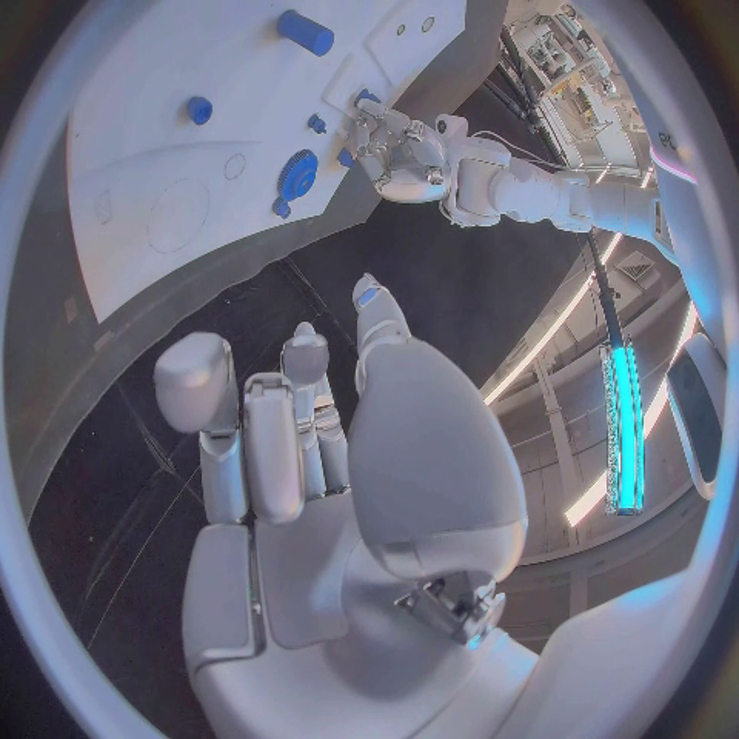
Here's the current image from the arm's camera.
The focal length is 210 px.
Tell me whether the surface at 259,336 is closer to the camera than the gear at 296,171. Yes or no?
no
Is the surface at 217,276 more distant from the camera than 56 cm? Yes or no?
no
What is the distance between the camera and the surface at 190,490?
About 48.5 cm from the camera.
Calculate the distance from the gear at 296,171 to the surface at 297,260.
Just about 63.4 cm.
